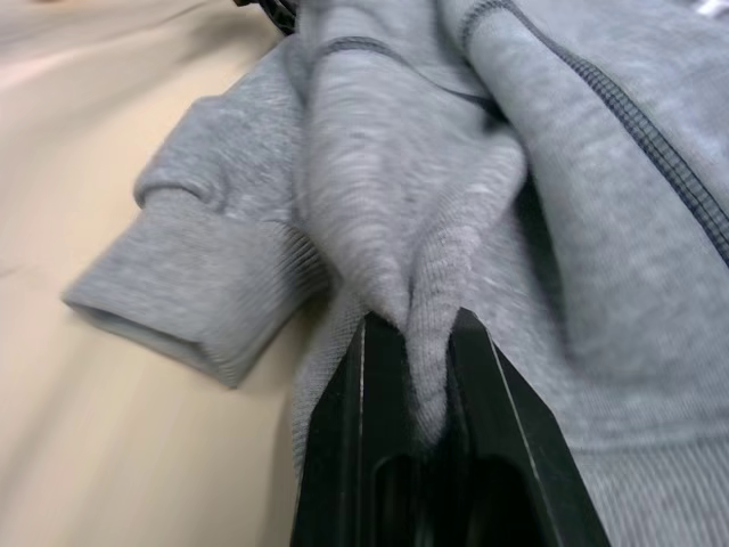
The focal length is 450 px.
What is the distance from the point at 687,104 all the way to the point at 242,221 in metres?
0.115

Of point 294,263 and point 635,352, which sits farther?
point 294,263

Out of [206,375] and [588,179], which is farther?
[206,375]

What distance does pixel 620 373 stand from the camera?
0.088m

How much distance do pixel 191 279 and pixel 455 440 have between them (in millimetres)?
82

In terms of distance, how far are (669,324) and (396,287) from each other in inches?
2.10

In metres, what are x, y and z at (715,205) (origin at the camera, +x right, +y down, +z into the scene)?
(0.070, -0.013, 0.086)

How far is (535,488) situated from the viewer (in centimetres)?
5.6

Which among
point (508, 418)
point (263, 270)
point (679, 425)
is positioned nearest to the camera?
point (508, 418)

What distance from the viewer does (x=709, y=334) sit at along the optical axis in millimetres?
82

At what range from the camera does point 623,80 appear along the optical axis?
107 mm

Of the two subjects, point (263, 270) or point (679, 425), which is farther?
point (263, 270)

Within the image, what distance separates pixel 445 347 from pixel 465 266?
0.054 ft

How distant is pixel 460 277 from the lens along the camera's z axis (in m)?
0.079

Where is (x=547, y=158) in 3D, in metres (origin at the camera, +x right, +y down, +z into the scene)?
(0.043, -0.026, 0.102)

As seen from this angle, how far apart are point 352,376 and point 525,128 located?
0.256ft

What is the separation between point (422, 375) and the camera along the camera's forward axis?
0.070 m

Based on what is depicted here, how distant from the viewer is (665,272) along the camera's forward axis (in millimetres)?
86

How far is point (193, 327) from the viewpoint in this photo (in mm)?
114

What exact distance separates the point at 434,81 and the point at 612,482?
11.2cm

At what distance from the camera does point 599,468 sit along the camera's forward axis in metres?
0.083

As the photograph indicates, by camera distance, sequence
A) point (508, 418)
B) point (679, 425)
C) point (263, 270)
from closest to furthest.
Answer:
point (508, 418), point (679, 425), point (263, 270)

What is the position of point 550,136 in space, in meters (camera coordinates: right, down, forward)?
(0.044, -0.031, 0.103)
